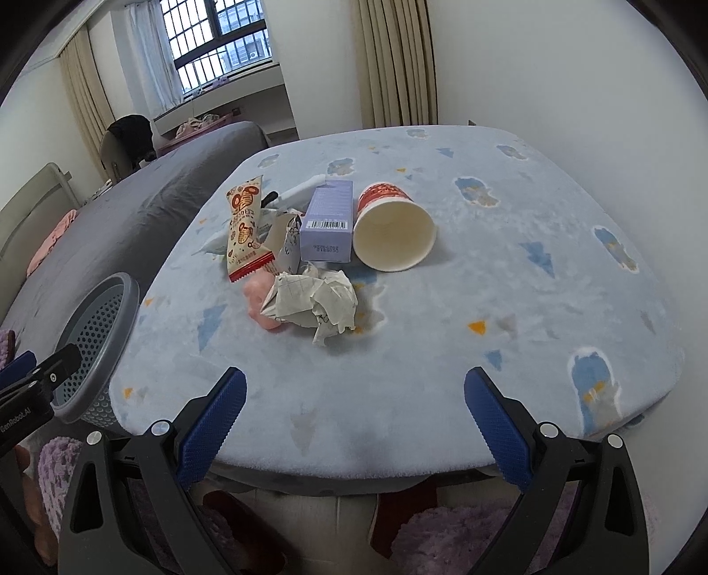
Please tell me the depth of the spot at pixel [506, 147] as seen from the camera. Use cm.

44 centimeters.

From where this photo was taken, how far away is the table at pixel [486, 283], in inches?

9 inches.

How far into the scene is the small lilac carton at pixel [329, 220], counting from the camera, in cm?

23 centimeters.

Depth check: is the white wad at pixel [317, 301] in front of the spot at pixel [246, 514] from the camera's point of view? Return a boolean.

True

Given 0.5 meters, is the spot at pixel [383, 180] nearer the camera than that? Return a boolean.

True

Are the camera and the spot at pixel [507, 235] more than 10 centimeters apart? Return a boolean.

True

